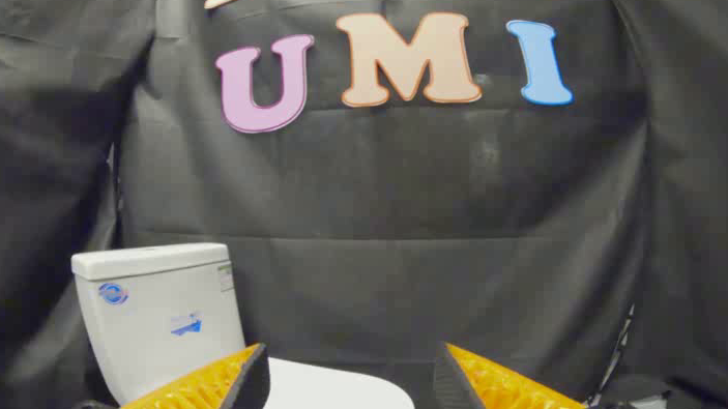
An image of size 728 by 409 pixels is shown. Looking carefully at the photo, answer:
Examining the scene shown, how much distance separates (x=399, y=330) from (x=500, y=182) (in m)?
0.523

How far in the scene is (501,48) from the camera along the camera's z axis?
79.4 cm

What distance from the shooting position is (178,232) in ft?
2.909

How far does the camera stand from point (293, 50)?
839 mm

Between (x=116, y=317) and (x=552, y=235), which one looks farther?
(x=552, y=235)

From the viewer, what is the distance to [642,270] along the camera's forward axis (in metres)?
0.791

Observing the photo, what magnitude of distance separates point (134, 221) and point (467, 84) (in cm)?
105.2

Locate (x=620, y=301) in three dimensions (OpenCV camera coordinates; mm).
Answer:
(810, 335, 797)

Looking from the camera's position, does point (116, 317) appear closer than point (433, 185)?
Yes

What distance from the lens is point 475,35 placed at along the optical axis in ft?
2.616

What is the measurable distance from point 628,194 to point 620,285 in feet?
1.050

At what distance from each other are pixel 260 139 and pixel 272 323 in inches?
23.38

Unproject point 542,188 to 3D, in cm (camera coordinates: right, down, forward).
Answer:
(47.0, -5.2, 81.1)

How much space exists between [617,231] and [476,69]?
2.162 feet

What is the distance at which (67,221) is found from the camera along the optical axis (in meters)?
0.642

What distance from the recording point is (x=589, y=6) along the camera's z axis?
758 millimetres

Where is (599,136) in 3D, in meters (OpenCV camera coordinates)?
(0.672, -0.235, 0.786)

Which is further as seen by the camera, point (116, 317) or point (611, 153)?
point (611, 153)

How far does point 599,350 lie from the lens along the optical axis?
31.71 inches

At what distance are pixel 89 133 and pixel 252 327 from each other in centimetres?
82.2

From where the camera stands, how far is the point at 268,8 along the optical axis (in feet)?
2.793
